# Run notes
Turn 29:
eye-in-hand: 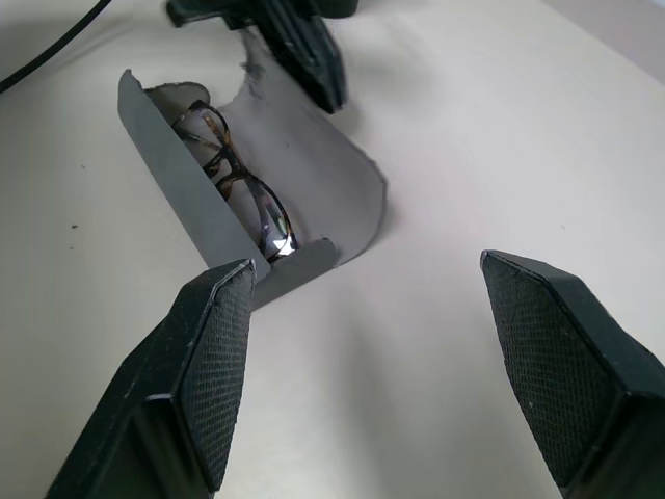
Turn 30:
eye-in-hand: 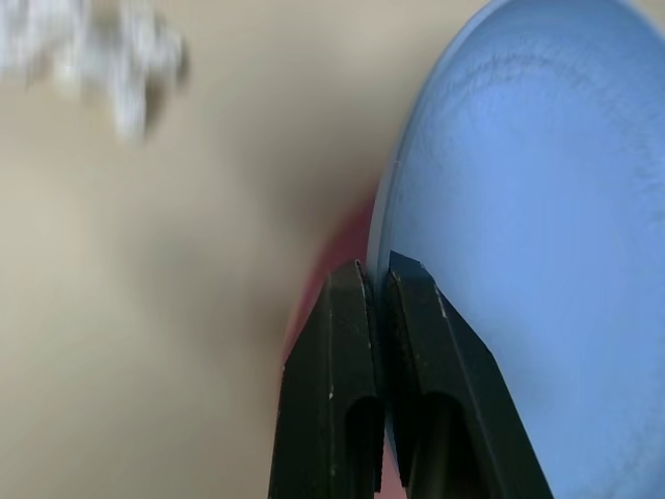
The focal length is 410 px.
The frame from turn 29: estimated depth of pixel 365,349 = 19.8 centimetres.
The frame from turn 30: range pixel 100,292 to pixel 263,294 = 5.8 centimetres.
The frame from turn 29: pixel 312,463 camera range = 16.5 centimetres.
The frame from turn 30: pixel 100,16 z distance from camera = 15.1 centimetres.
